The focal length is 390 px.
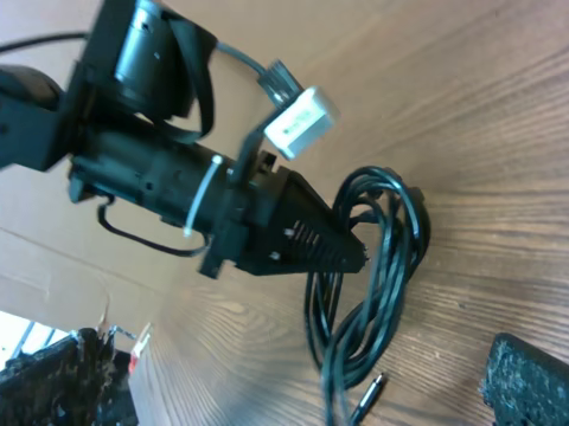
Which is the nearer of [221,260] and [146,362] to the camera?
[221,260]

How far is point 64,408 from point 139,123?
200mm

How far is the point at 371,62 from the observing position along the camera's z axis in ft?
1.879

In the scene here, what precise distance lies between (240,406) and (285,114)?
361 millimetres

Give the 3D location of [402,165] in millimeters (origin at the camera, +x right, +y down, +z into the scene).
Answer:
(122, -50, 392)

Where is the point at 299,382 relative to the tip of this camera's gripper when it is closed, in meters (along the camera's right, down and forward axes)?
(0.010, 0.131, 0.278)

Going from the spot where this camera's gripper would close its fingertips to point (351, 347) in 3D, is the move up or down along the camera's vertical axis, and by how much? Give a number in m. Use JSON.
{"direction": "down", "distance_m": 0.044}

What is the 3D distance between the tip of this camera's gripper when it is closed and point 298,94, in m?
0.162

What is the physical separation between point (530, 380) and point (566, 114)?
0.258m

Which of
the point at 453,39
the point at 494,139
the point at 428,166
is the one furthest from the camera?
the point at 453,39

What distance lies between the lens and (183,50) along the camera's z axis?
0.229 meters

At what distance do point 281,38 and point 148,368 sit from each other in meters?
0.753

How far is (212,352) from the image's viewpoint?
576 millimetres

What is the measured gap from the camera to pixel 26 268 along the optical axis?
32.10 inches

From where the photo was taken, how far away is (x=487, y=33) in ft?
1.221

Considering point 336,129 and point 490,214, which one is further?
point 336,129

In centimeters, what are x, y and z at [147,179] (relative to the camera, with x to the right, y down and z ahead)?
(-8.5, -2.1, 24.3)

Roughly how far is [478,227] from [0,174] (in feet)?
2.886

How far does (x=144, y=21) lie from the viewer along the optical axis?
223 millimetres

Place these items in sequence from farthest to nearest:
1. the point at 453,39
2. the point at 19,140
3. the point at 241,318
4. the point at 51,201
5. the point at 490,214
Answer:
1. the point at 51,201
2. the point at 241,318
3. the point at 453,39
4. the point at 490,214
5. the point at 19,140

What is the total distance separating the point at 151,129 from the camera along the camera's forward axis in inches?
9.89

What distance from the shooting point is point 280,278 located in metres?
0.503

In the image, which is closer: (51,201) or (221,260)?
(221,260)

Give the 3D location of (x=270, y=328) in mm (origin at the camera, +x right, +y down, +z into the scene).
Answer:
(-16, 139, 466)

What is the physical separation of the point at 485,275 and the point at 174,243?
79.7 cm

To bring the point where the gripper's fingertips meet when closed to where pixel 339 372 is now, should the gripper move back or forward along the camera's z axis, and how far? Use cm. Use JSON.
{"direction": "forward", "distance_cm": 12.4}

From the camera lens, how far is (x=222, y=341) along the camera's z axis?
56.3 centimetres
